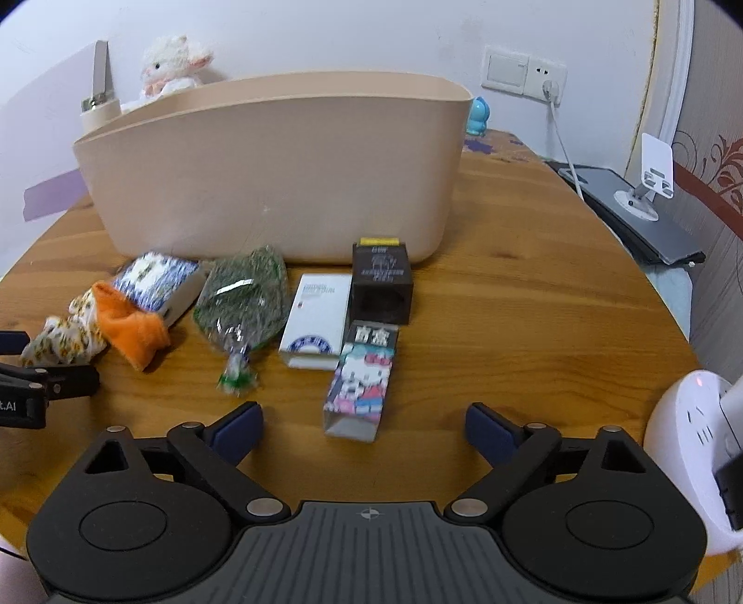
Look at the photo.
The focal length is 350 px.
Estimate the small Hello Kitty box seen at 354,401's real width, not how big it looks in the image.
Approx. 23 mm.
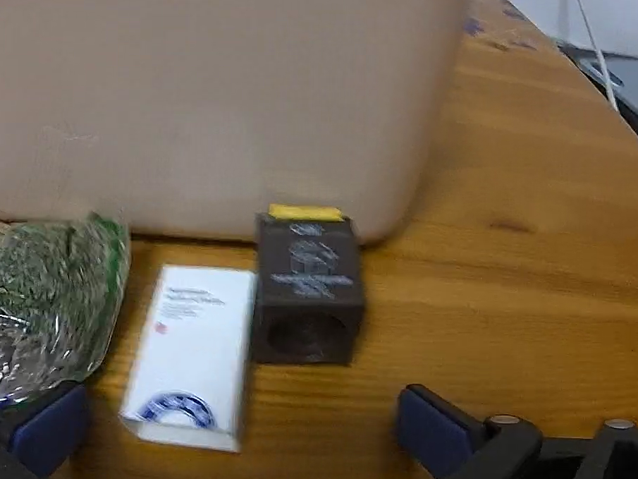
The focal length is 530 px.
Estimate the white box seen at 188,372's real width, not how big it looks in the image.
Approx. 33 mm.
